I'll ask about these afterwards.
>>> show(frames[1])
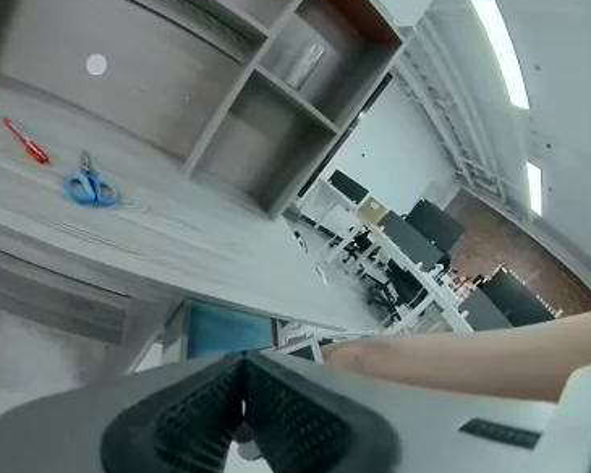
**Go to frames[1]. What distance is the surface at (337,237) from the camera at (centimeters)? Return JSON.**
{"result_cm": 444}

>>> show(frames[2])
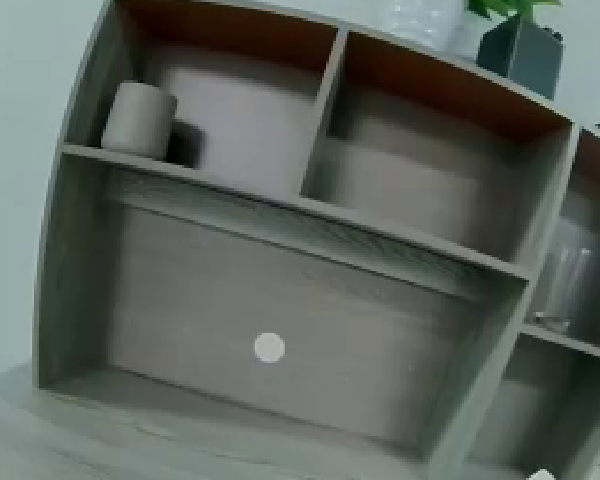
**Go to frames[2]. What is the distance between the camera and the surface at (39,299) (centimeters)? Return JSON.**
{"result_cm": 41}

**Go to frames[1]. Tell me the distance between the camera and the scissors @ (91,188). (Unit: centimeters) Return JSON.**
{"result_cm": 23}

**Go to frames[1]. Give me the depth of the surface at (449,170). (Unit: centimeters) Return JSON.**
{"result_cm": 480}

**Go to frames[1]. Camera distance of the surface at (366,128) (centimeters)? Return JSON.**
{"result_cm": 366}

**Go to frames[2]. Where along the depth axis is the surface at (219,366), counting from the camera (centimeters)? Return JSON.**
{"result_cm": 54}

